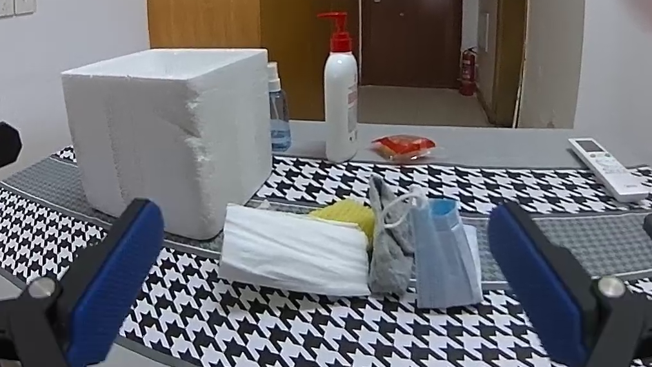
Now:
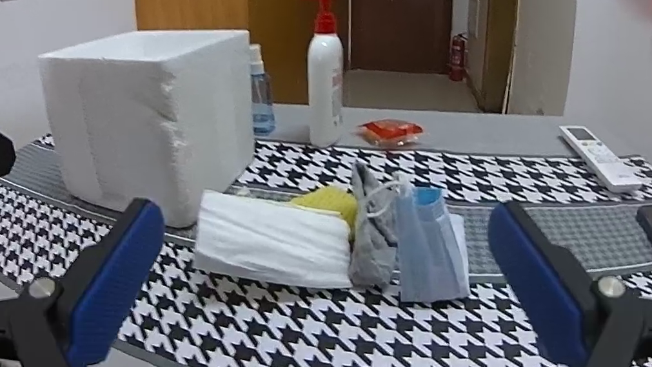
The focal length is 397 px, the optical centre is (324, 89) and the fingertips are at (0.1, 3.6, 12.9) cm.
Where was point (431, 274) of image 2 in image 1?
[446, 282]
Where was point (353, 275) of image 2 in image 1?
[371, 284]
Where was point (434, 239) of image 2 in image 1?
[449, 248]
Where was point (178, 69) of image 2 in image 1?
[202, 87]
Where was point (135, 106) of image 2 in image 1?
[160, 123]
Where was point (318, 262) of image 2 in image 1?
[338, 271]
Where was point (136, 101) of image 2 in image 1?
[161, 118]
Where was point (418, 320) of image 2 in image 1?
[434, 325]
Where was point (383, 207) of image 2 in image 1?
[399, 218]
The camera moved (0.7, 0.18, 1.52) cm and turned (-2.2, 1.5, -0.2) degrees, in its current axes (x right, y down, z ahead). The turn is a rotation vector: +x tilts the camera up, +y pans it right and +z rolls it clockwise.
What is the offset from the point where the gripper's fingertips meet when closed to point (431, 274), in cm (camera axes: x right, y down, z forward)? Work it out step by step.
In image 1: (446, 282)
Lens distortion: too large to triangulate
Depth ≈ 24.0 cm
Right of the camera ≈ 7.2 cm
Down from the camera ≈ 12.5 cm
From the fingertips = (right, down, depth) - fingertips = (7.2, 12.5, 24.0) - (0.1, 3.6, 12.9) = (7.1, 8.9, 11.1) cm
Between the fingers? no
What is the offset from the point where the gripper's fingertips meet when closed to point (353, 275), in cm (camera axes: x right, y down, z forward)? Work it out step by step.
In image 1: (371, 284)
Lens distortion: too large to triangulate
Depth ≈ 26.7 cm
Right of the camera ≈ 2.1 cm
Down from the camera ≈ 13.6 cm
From the fingertips = (right, down, depth) - fingertips = (2.1, 13.6, 26.7) - (0.1, 3.6, 12.9) = (2.0, 10.0, 13.8) cm
Between the fingers? no
